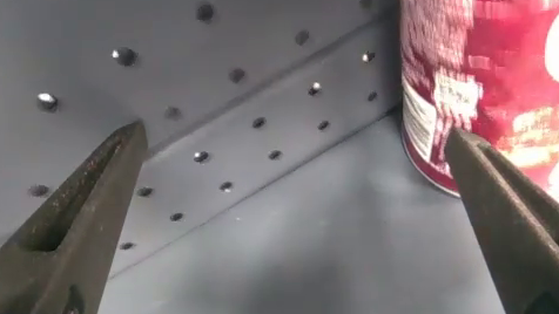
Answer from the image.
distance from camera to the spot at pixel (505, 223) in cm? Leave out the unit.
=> 9.4
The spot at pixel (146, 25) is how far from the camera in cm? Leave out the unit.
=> 10.0
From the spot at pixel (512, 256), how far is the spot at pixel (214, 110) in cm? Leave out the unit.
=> 9.5
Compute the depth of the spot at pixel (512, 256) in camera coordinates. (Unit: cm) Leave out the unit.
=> 9.1
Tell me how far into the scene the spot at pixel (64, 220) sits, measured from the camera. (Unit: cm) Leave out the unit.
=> 8.4
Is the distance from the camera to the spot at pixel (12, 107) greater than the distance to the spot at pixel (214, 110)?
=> No.
